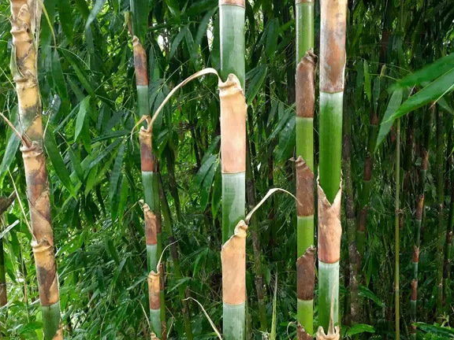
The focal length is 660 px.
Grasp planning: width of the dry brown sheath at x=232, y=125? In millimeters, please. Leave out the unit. 57
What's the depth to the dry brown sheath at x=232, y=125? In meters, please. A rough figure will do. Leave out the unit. 1.53
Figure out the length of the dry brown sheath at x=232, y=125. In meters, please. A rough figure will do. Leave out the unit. 0.23
